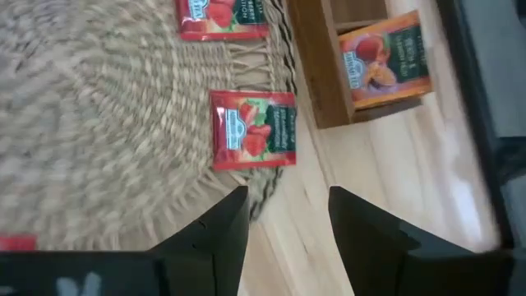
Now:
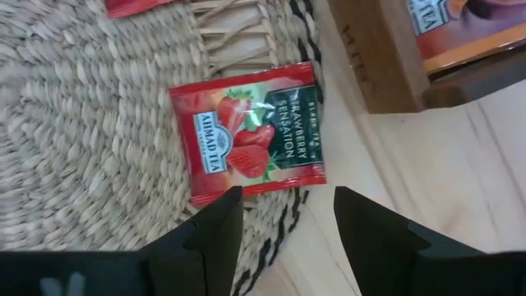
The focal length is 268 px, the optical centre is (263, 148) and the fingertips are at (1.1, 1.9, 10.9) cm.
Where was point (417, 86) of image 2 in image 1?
[349, 112]
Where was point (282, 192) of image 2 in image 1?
[268, 168]
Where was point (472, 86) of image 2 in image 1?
[373, 114]
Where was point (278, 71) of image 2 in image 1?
[275, 94]
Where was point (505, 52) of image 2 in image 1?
[382, 105]
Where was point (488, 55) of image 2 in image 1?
[376, 105]
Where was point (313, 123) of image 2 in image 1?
[292, 128]
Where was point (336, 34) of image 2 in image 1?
[304, 82]
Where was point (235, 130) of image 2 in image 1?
[249, 124]
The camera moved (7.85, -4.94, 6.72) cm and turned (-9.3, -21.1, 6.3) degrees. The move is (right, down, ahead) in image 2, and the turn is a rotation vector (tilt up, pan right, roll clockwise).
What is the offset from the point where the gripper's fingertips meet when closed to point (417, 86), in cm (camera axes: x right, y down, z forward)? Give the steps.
Match in image 1: (349, 112)
Lens distortion: small
With the camera's turn undone = (349, 112) rotated by (9.3, 21.1, -6.3) degrees = (478, 34)
Parallax in x = 478 − 417 = 61 px
Pixels from centre = 478 − 263 = 215 px
Depth = (focal length × move right − pixels from centre × move ahead) ÷ parallax = (268 × 7.85 − 215 × 6.72) ÷ 61 = (2103.8 − 1444.8) ÷ 61 = 659 ÷ 61 = 10.8 cm
Right of the camera = (x − centre x) × depth ÷ focal length = (417 − 263) × 10.8 ÷ 268 = 6.2 cm
Down from the camera = (y − centre y) × depth ÷ focal length = (86 − 148) × 10.8 ÷ 268 = -2.5 cm
From the fingertips = (right, down, depth) − fingertips = (6.2, -2.5, 10.8) − (1.1, 1.9, 10.9) = (5.1, -4.4, -0.1) cm
Would the fingertips close on that exact spot? no
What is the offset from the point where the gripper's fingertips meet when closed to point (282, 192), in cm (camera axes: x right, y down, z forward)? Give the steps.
Match in image 1: (268, 168)
Lens distortion: small
With the camera's turn undone = (268, 168) rotated by (9.3, 21.1, -6.3) degrees = (372, 117)
Parallax in x = 372 − 282 = 90 px
Pixels from centre = 372 − 263 = 109 px
Depth = (focal length × move right − pixels from centre × move ahead) ÷ parallax = (268 × 7.85 − 109 × 6.72) ÷ 90 = (2103.8 − 732.48) ÷ 90 = 1371.32 ÷ 90 = 15.2 cm
Right of the camera = (x − centre x) × depth ÷ focal length = (282 − 263) × 15.2 ÷ 268 = 1.1 cm
Down from the camera = (y − centre y) × depth ÷ focal length = (192 − 148) × 15.2 ÷ 268 = 2.5 cm
From the fingertips = (right, down, depth) − fingertips = (1.1, 2.5, 15.2) − (1.1, 1.9, 10.9) = (0.0, 0.6, 4.3) cm
Would the fingertips close on that exact spot? no
